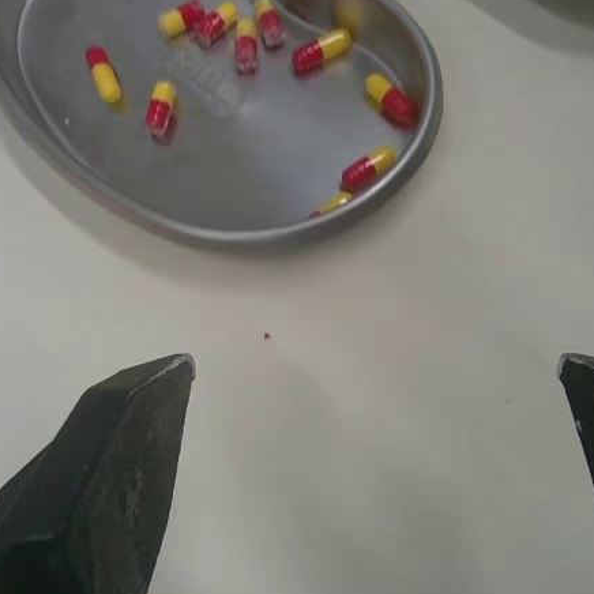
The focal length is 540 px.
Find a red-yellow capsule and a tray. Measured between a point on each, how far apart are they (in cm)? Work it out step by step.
Red-yellow capsule: pixel (329, 47), depth ~ 19.4 cm
Tray: pixel (263, 143), depth ~ 18.8 cm
Difference across the image ~ 4.4 cm
Depth difference = 19.4 - 18.8 = 0.6 cm
Distance = sqrt(difference across the image**2 + depth difference**2) = sqrt(4.4**2 + 0.6**2) = 4.4 cm
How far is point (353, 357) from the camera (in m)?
0.172
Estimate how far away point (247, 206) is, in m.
0.182
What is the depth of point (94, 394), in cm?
7.4
